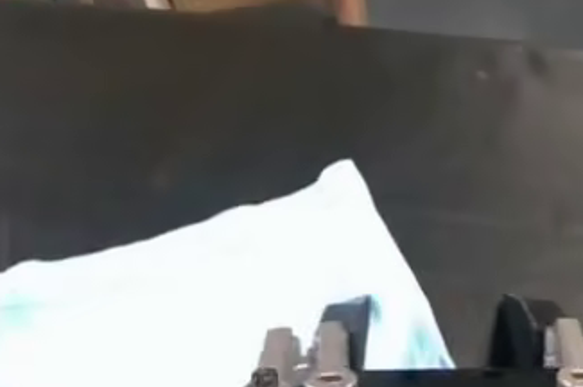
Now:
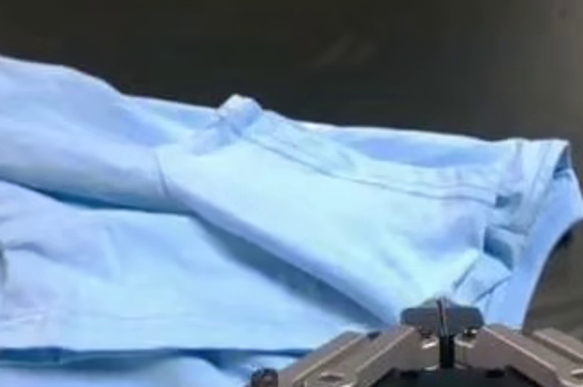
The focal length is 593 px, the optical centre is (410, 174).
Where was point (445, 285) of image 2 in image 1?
out of view
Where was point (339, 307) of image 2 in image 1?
out of view
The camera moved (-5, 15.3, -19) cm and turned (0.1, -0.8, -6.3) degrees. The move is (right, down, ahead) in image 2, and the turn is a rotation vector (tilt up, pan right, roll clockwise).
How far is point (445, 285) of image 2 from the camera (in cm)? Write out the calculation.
Match in image 1: out of view, so can't triangulate
Depth by eye ≈ 25.6 cm
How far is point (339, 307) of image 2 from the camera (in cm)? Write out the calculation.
Match in image 1: out of view, so can't triangulate
Depth by eye ≈ 26.1 cm
